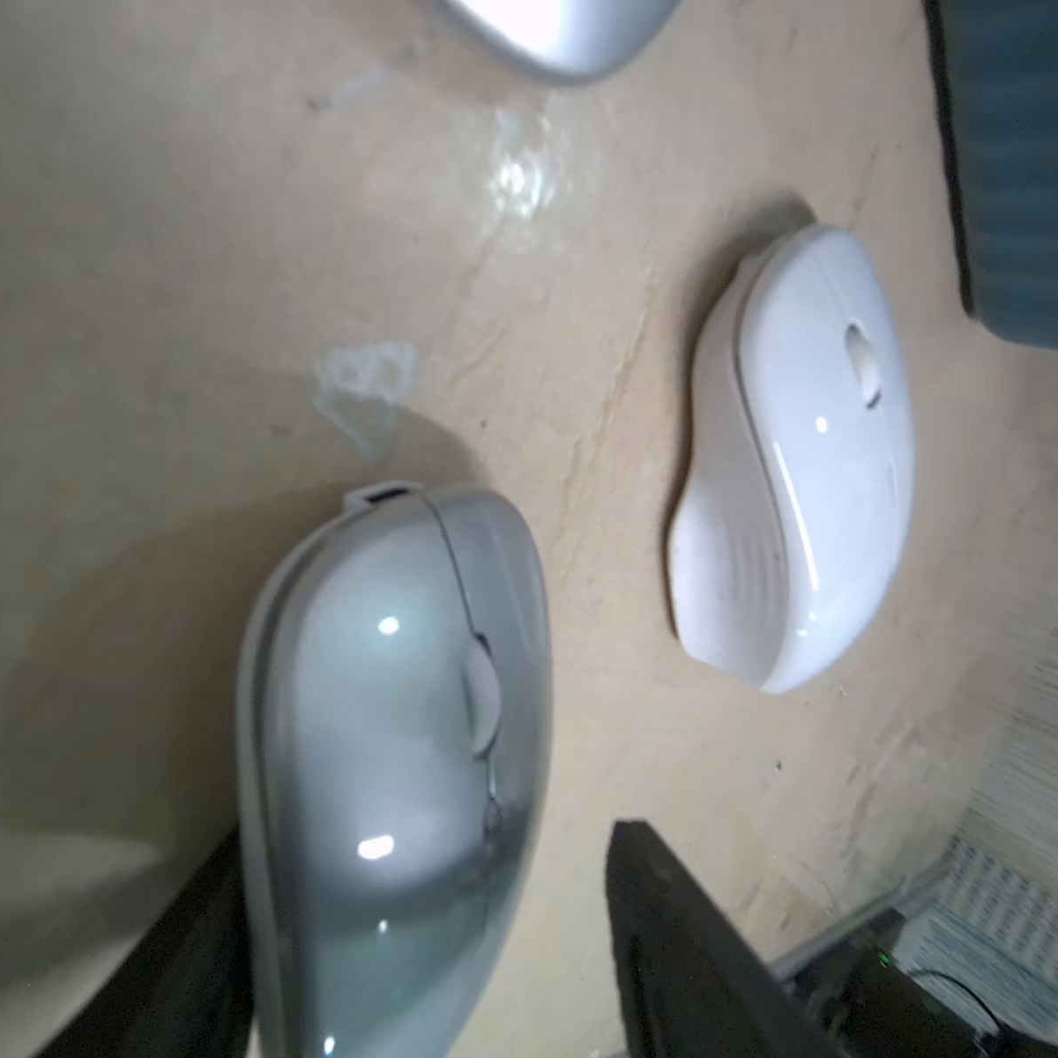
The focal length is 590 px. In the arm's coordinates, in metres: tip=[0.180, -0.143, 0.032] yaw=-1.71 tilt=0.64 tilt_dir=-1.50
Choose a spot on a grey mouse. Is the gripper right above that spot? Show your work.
Grey mouse: at (398, 734)
Going straight down, the gripper lands at: (449, 849)
Error right in the image ~ -0.014 m
Error up in the image ~ 0.033 m
Image right, in the arm's axes = (cos(yaw), sin(yaw)) = (cos(-1.71), sin(-1.71)) = (-0.139, -0.990)
Image up, in the arm's axes = (-sin(yaw), cos(yaw)) = (0.990, -0.139)
Move = error right * image right + error up * image up = -0.014 * (-0.139, -0.990) + 0.033 * (0.990, -0.139) = (0.035, 0.009) m
Goal = tip + move = (0.180, -0.143) + (0.035, 0.009) = (0.215, -0.134) m
Length of the move = sqrt(0.035**2 + 0.009**2) = 0.036 m
Lined up (within 0.02 m)? 0.036 >= 0.02, so no
